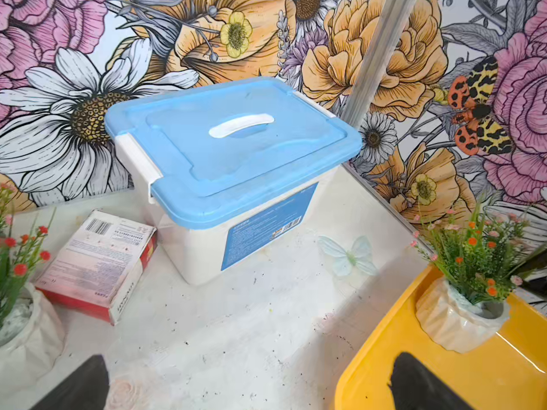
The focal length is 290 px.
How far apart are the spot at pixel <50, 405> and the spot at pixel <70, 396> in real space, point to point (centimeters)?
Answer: 0.4 centimeters.
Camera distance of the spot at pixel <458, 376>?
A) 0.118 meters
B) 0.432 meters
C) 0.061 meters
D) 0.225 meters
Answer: B
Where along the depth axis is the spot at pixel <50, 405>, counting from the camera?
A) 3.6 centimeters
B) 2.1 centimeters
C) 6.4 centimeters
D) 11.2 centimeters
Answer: C
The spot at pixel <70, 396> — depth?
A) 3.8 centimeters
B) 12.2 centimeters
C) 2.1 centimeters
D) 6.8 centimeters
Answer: D
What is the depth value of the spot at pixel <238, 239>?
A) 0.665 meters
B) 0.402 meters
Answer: B
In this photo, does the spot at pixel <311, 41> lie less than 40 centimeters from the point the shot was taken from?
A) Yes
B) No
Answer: B
